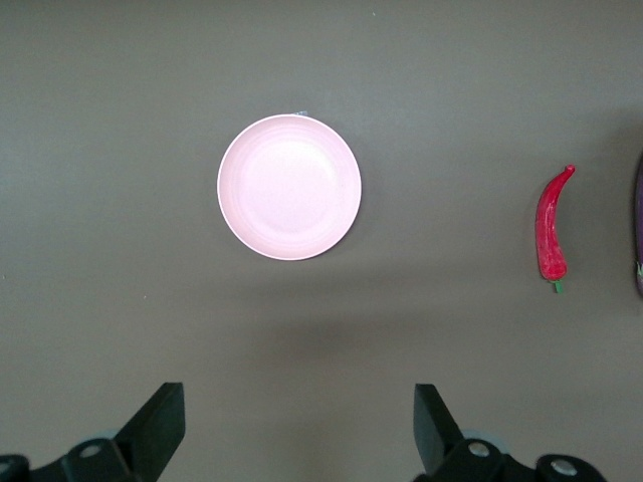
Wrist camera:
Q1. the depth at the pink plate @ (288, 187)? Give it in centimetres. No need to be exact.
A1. The depth of the pink plate @ (288, 187) is 55 centimetres.

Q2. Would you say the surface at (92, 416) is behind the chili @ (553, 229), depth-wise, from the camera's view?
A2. Yes.

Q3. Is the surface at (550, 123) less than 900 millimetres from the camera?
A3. Yes.

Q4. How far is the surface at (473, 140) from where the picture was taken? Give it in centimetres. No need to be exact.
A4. The range from the camera to the surface at (473, 140) is 54 centimetres.

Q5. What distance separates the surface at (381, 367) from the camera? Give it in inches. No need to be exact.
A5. In camera coordinates, the surface at (381, 367) has a depth of 23 inches.

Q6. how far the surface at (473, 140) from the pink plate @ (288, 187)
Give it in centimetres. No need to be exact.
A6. Going straight from the surface at (473, 140) to the pink plate @ (288, 187) covers 26 centimetres.

